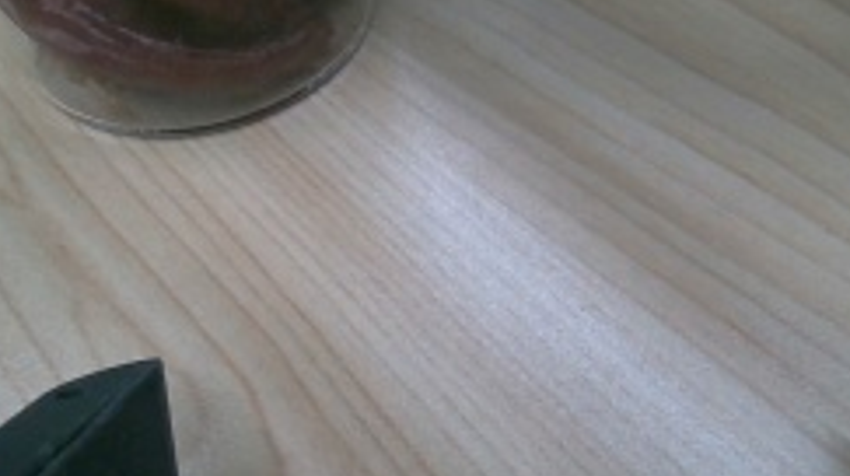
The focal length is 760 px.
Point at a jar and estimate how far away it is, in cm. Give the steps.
Location: (190, 8)
Edges: (15, 21), (365, 21)
Span in pixels = 365 − 15 = 350 px
Actual span ≈ 5.3 cm
Depth = focal length × actual span ÷ span in pixels = 760 × 5.3 ÷ 350 = 11.5 cm
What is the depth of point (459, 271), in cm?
11.2
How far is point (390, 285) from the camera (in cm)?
11.1
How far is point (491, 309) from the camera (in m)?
0.109
